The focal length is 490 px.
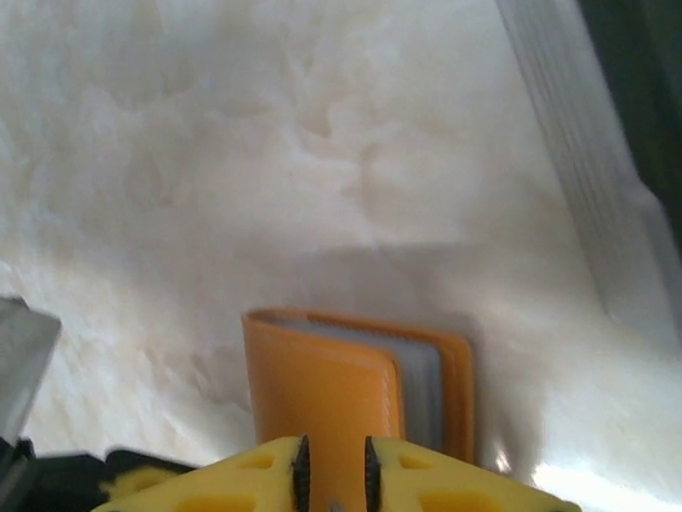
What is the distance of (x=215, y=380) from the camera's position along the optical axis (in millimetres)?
202

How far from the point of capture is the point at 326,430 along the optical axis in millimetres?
137

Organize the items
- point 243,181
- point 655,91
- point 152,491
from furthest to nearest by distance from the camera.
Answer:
point 243,181 → point 655,91 → point 152,491

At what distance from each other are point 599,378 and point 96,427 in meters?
0.27

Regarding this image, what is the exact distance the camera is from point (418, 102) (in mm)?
131

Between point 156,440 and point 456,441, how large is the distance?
171mm

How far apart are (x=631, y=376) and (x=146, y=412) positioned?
216 mm

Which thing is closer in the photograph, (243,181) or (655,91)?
(655,91)

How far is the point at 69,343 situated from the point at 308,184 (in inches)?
8.30

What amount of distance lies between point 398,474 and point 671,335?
7.1 centimetres

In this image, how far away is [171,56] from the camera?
190 mm

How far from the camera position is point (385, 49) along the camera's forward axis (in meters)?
0.14

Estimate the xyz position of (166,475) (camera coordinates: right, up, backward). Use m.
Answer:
(-0.056, -0.071, -0.153)

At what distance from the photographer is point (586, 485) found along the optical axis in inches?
4.64

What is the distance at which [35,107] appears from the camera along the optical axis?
0.27m

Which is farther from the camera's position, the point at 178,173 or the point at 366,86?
the point at 178,173

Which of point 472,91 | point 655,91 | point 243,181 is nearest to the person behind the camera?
point 655,91

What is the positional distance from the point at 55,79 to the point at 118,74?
60 mm

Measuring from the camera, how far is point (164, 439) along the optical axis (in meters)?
0.23

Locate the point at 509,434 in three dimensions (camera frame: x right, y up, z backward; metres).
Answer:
(0.045, -0.047, -0.128)

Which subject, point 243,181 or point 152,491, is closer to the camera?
point 152,491

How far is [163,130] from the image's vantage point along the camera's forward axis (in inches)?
7.84

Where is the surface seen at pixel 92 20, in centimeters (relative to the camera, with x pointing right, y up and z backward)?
(-11.1, 10.5, -21.9)
